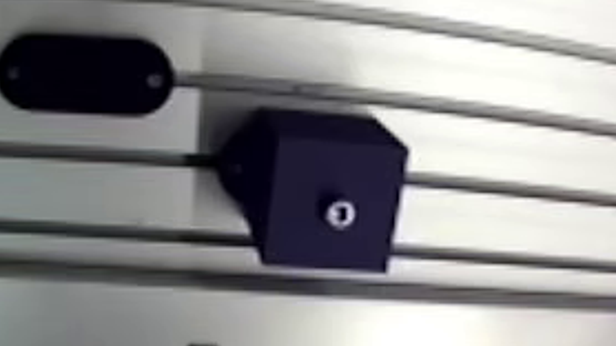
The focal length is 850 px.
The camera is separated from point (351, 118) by 51.8 cm.
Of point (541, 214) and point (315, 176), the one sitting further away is point (541, 214).
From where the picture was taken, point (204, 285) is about 53.9 cm away.
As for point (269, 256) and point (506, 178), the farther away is point (506, 178).
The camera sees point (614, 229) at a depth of 59.7 cm.
